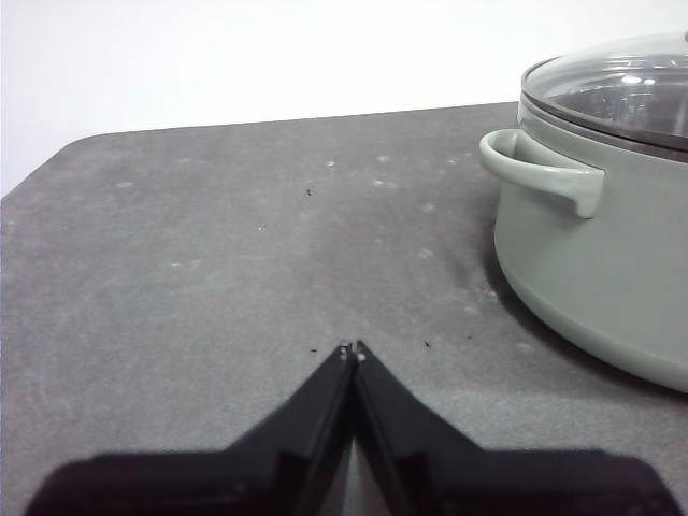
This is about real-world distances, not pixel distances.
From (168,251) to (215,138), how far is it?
1.061 feet

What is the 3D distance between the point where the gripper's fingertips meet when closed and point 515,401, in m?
0.168

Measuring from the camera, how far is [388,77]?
0.750 metres

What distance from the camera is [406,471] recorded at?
0.066 m

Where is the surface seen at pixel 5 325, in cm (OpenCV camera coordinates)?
(-24.5, 4.7, 34.6)

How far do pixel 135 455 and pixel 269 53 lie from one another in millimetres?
741

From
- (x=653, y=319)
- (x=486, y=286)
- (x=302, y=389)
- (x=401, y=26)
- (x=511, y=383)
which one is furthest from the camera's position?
(x=401, y=26)

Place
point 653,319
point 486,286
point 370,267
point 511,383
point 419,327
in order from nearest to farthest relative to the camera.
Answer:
point 653,319 → point 511,383 → point 419,327 → point 486,286 → point 370,267

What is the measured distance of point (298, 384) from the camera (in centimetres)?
28.5

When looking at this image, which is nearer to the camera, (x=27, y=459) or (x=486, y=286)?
(x=27, y=459)

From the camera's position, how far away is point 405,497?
68 mm

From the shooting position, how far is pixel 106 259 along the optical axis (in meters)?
0.419

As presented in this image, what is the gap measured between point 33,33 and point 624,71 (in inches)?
28.92

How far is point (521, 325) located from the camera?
12.53 inches

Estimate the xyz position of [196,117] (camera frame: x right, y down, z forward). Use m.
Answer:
(-0.240, -0.218, 0.756)

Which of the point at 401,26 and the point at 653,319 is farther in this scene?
the point at 401,26

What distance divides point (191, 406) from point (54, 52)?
64.9cm

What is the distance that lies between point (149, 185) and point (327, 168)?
204 mm

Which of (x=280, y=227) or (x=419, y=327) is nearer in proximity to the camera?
(x=419, y=327)

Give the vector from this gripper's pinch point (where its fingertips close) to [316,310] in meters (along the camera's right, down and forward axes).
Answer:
(-0.025, 0.009, 0.211)

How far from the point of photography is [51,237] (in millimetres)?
462

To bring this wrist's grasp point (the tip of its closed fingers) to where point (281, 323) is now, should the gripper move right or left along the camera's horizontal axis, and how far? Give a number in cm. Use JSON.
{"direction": "left", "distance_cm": 4.8}

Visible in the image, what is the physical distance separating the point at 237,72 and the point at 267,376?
1.871 feet

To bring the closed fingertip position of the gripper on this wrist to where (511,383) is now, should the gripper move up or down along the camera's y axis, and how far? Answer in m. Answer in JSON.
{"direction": "down", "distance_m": 0.044}

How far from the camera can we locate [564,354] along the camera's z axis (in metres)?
0.293

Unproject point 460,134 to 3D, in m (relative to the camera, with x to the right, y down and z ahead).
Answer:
(0.144, -0.164, 0.646)

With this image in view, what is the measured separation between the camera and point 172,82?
28.60 inches
